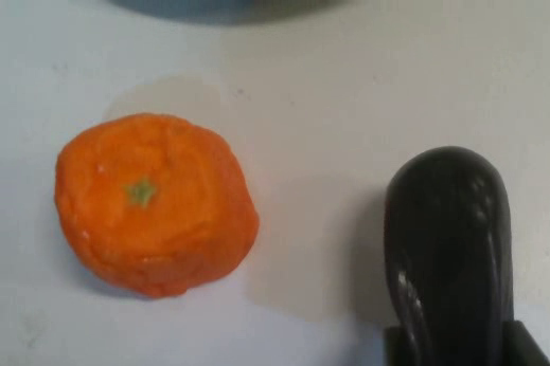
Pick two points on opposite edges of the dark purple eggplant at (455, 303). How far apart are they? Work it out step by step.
True span ≈ 3.4 cm
Edges: (394, 306), (511, 302)
Apparent span = √((511 − 394)² + (306 − 302)²) = 117 px
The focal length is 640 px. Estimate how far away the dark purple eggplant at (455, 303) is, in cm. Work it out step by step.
Depth = focal length × true span ÷ apparent span = 640 × 3.4 ÷ 117 = 18.6 cm
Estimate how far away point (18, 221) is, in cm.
24.4
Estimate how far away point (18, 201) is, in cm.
24.6
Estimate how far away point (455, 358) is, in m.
0.18
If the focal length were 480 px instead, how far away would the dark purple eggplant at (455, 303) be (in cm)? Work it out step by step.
Depth = focal length × true span ÷ apparent span = 480 × 3.4 ÷ 117 = 13.9 cm
